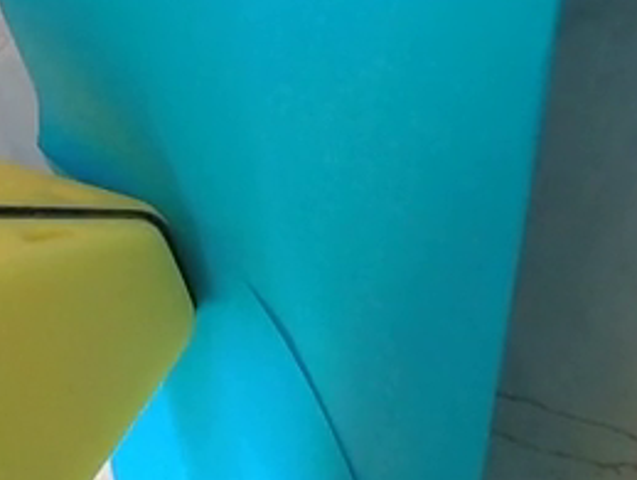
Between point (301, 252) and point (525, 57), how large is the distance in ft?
0.105

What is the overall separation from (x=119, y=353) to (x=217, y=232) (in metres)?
0.017

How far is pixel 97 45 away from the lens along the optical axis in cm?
11.3

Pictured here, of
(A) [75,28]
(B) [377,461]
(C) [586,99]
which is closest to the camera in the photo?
(C) [586,99]

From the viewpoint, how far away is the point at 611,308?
7.6 centimetres

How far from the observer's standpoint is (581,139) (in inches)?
2.87

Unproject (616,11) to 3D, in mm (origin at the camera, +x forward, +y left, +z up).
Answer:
(68, -20, 15)

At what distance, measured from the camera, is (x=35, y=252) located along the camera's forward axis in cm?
9.6

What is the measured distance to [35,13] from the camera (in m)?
0.122

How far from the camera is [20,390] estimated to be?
0.303 ft

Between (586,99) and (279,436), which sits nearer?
(586,99)

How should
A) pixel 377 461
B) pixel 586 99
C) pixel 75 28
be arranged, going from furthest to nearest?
pixel 75 28
pixel 377 461
pixel 586 99

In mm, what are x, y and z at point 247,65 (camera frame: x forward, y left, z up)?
(91, 7, 16)

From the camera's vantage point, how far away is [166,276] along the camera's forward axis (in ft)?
0.354

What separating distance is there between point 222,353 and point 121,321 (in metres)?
0.015

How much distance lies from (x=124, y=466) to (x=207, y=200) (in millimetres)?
64

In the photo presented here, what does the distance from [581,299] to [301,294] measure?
28mm

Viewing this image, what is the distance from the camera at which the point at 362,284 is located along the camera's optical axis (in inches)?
3.44

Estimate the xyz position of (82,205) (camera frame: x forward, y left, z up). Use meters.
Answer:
(0.112, 0.027, 0.004)

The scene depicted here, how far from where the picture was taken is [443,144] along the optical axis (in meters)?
0.076

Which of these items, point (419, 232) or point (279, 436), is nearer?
point (419, 232)
